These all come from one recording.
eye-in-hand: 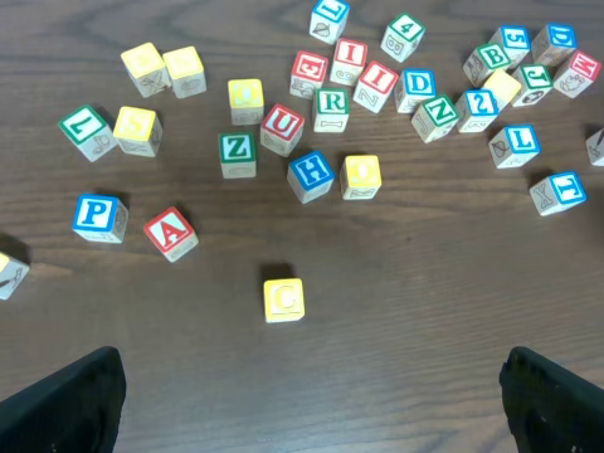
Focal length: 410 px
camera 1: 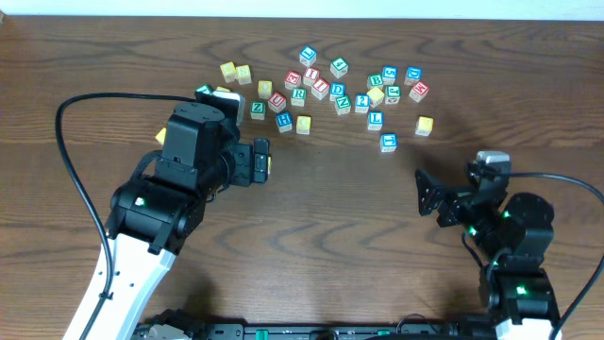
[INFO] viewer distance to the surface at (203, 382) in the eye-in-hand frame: 13 inches.
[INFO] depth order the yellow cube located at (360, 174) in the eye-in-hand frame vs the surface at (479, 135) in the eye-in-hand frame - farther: The surface at (479, 135) in the eye-in-hand frame.
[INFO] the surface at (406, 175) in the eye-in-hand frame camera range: 16 inches.
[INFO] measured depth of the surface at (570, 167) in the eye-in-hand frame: 16 inches.
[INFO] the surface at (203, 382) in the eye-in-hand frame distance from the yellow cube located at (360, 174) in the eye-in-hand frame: 8 inches.
